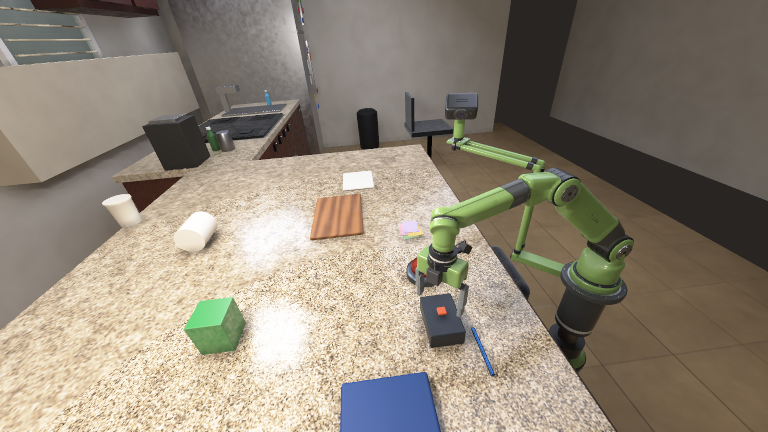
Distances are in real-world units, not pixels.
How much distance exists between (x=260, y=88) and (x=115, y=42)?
145.4cm

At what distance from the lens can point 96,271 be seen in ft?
3.524

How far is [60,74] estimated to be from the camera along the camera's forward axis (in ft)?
6.892

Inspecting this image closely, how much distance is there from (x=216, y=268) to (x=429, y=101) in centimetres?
453.4

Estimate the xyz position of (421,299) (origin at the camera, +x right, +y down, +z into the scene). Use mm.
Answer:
(106, 235, 800)

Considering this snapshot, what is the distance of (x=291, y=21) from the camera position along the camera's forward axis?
138.63 inches

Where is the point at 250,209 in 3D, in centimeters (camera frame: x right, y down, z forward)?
(-66.0, -3.2, 140.3)

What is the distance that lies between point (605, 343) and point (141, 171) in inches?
124.85

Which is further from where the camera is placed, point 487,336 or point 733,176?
point 733,176

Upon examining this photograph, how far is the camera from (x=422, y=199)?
54.22 inches

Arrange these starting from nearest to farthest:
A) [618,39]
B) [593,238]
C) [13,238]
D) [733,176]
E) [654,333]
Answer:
[593,238] → [654,333] → [13,238] → [733,176] → [618,39]

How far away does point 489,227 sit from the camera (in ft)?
8.905

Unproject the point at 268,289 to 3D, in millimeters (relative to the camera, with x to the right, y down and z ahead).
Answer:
(-382, 243, 938)

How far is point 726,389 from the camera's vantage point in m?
1.430

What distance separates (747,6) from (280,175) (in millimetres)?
4684

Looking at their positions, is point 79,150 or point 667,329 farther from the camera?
point 79,150

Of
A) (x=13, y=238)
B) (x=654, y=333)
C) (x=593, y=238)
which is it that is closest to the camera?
(x=593, y=238)

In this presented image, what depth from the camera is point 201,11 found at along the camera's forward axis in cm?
337.8

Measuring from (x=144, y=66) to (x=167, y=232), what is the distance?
2.805 meters

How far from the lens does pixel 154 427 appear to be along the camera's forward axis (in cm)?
61.5

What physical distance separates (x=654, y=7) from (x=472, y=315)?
5.173 metres

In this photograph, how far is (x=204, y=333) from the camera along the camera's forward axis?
708mm

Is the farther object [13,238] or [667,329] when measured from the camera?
[13,238]
